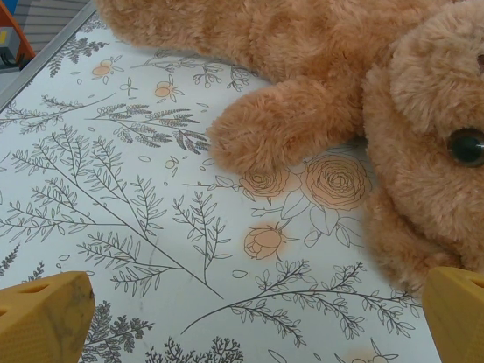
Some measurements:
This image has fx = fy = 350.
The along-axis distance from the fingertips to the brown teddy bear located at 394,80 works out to 7.4 centimetres.
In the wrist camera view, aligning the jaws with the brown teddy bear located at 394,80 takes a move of 5.7 centimetres to the right and 4.0 centimetres up.
